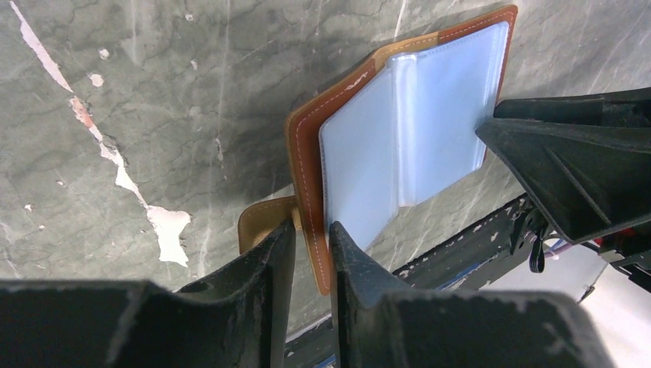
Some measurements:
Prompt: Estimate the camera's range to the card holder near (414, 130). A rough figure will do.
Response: ~0.17 m

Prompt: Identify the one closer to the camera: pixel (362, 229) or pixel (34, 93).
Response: Pixel (34, 93)

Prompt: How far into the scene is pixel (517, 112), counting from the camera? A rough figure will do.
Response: ~0.20 m

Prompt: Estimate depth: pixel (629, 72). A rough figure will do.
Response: ~0.28 m

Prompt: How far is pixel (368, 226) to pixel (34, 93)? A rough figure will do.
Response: ~0.15 m

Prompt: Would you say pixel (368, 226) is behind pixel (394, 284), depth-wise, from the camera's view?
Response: Yes

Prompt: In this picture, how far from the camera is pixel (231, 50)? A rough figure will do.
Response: ~0.12 m

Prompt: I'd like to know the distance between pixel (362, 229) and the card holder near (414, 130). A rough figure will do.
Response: ~0.06 m

